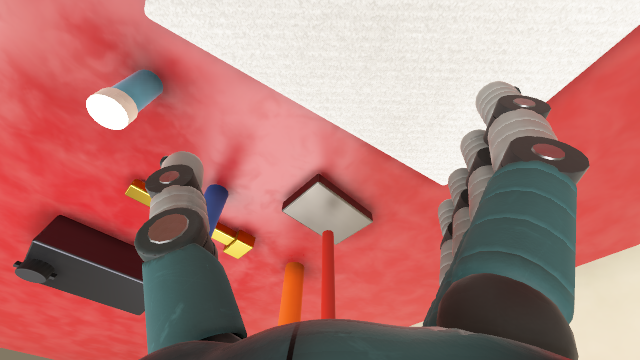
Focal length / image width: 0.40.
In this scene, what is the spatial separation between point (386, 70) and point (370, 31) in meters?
0.035

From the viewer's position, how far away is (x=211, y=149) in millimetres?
309

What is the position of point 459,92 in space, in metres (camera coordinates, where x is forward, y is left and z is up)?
(0.249, -0.127, 0.080)

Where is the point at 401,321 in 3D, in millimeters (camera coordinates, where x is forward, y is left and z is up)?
(576, -172, -299)

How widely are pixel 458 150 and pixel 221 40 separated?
251mm

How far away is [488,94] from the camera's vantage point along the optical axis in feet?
0.364

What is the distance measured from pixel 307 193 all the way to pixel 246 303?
0.339 metres

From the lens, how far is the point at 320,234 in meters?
0.372

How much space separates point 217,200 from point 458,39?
0.292m

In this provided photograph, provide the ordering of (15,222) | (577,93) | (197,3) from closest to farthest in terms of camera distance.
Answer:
1. (197,3)
2. (577,93)
3. (15,222)

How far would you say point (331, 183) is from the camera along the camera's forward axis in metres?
0.332

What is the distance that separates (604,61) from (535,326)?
325mm

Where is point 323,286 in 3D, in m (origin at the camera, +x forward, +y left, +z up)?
(0.271, -0.003, -0.106)

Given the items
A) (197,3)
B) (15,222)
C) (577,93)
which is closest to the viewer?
(197,3)

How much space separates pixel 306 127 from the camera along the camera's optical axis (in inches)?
11.36

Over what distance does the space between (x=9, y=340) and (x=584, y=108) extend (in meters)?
1.222

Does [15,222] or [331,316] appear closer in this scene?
[331,316]

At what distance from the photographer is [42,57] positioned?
24.8 cm

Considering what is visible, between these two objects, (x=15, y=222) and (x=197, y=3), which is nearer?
(x=197, y=3)

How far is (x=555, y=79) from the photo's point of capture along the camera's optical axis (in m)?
0.240

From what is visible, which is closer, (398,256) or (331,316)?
(331,316)

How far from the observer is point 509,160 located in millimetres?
73

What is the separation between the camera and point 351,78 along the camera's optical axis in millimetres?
243
